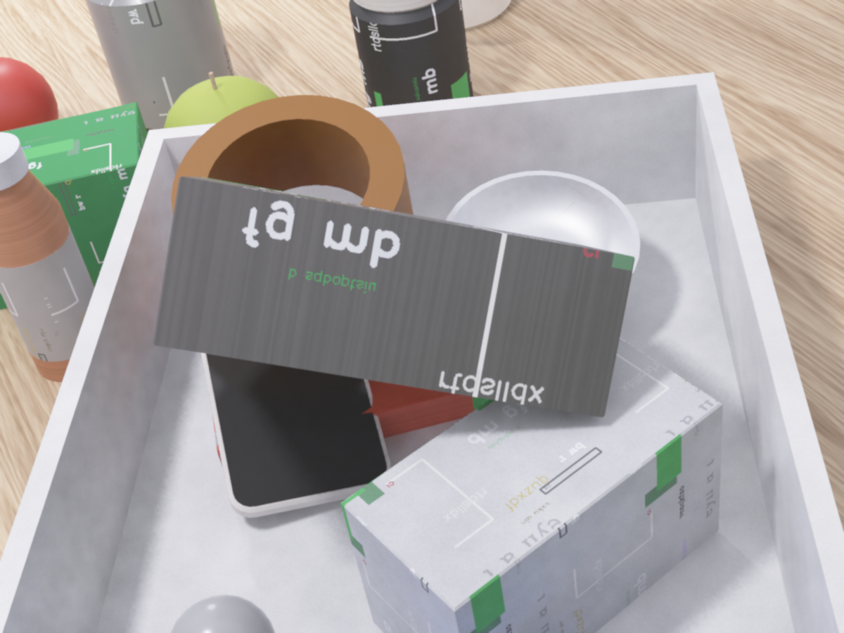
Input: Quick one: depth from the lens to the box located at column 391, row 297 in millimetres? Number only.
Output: 444
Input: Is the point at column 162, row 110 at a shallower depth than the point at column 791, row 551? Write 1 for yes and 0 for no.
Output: 0
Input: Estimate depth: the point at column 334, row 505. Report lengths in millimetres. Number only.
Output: 551
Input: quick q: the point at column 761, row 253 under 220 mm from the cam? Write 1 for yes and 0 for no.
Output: 0
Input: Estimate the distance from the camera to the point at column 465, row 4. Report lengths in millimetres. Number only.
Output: 841
